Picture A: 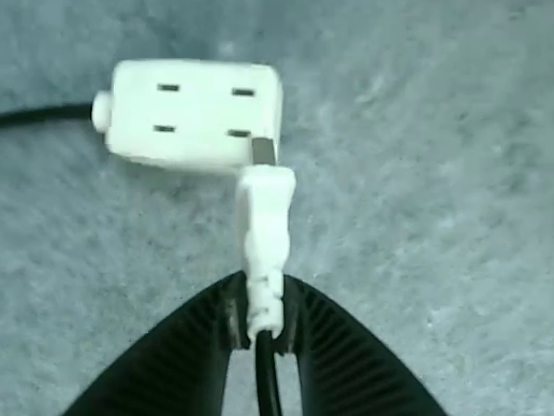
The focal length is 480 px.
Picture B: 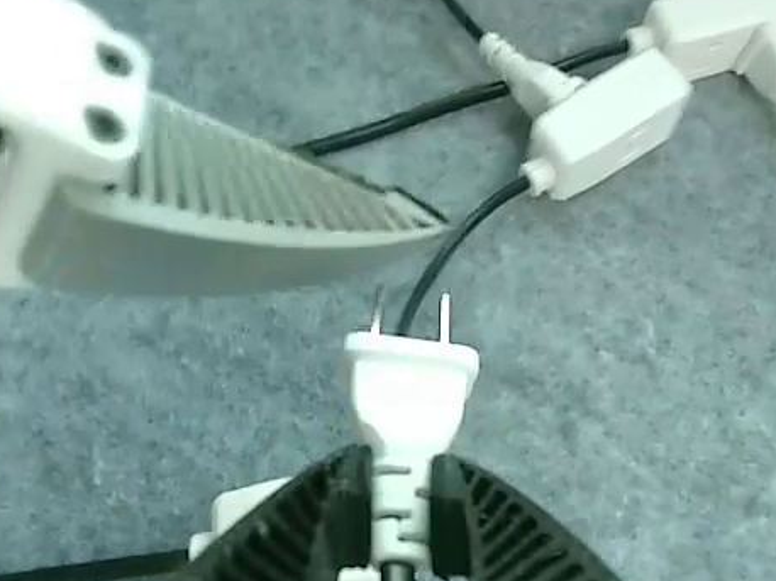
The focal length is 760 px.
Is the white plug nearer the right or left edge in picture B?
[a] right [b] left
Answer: a
